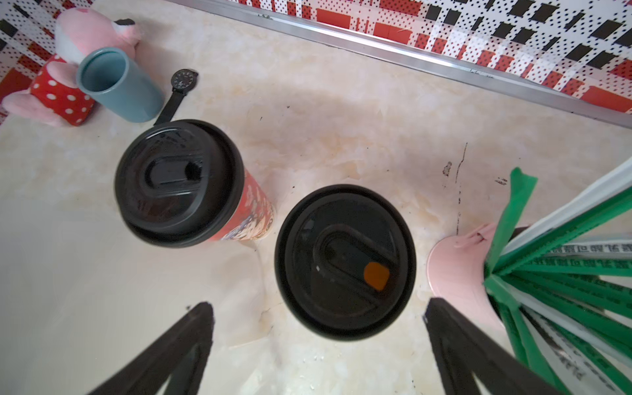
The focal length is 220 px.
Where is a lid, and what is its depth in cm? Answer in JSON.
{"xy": [345, 264], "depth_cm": 13.0}
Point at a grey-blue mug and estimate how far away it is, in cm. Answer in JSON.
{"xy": [123, 89], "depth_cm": 31.4}
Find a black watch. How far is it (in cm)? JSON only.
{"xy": [185, 77], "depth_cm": 38.6}
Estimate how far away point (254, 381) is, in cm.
27.3
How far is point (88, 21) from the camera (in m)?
0.325
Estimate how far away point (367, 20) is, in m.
0.407
